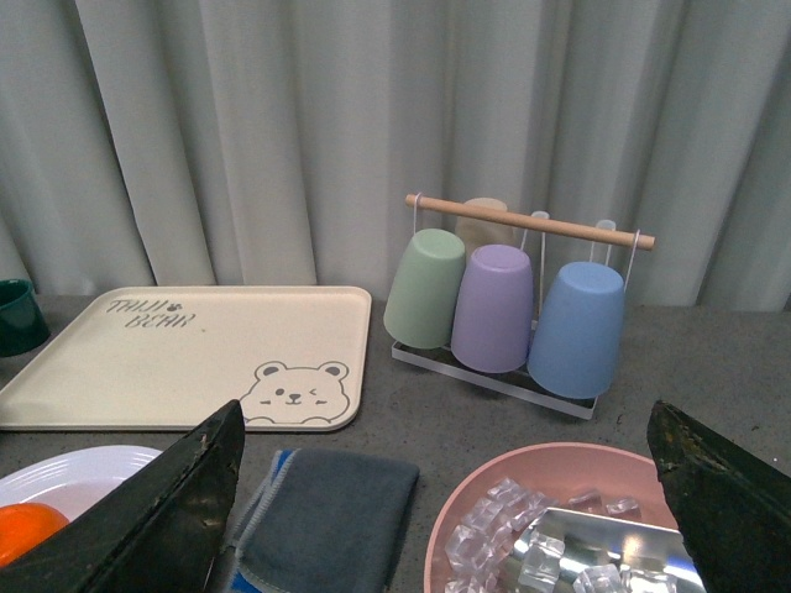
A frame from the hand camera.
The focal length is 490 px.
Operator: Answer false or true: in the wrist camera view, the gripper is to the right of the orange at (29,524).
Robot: True
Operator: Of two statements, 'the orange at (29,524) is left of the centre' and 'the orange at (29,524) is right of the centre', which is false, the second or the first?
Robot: The second
